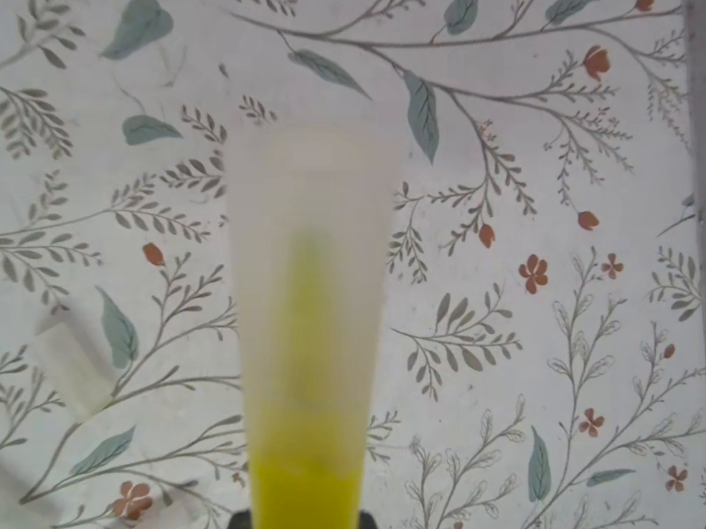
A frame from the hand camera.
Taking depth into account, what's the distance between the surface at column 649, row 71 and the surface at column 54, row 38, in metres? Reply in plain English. The distance from the surface at column 649, row 71 to the surface at column 54, row 38 is 0.284 metres.
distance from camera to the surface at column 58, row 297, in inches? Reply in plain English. The camera is separated from the surface at column 58, row 297 by 7.2 inches.
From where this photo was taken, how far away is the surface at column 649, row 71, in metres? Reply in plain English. Along the camera's viewing axis, the surface at column 649, row 71 is 0.266 metres out.
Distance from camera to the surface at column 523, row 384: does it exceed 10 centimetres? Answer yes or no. yes
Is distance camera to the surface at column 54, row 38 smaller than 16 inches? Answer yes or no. yes
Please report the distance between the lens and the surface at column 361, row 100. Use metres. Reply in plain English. Seen from the camera, the surface at column 361, row 100 lies at a depth of 0.220 metres.
